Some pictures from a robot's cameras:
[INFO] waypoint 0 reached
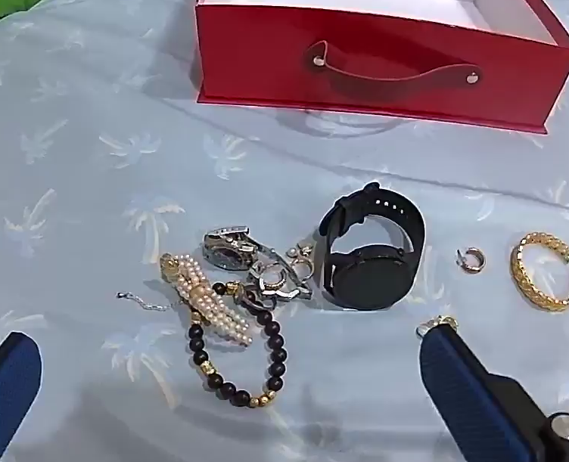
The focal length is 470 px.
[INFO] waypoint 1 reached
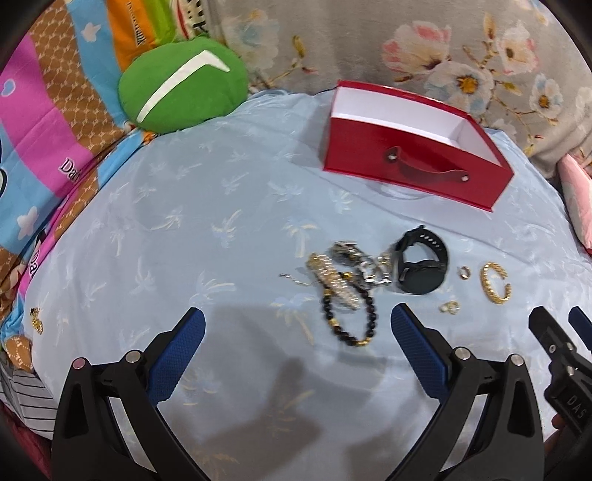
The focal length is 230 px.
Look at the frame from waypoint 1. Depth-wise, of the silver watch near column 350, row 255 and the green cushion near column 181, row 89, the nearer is the silver watch.
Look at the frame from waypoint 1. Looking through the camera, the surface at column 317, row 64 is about 480 mm away.
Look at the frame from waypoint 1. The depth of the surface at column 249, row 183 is 320 mm.
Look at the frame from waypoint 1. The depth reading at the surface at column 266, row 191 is 309 mm.
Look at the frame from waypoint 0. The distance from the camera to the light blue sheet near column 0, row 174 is 315 mm.
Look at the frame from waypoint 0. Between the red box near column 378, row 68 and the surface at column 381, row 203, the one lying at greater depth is the red box near column 378, row 68.
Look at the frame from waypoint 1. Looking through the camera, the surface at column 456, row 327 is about 184 mm away.
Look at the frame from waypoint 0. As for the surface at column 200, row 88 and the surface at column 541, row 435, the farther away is the surface at column 200, row 88.
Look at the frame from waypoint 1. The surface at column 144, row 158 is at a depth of 385 mm.
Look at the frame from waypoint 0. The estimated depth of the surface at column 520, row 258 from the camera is 290 mm.
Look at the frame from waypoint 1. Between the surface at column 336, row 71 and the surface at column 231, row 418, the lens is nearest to the surface at column 231, row 418.
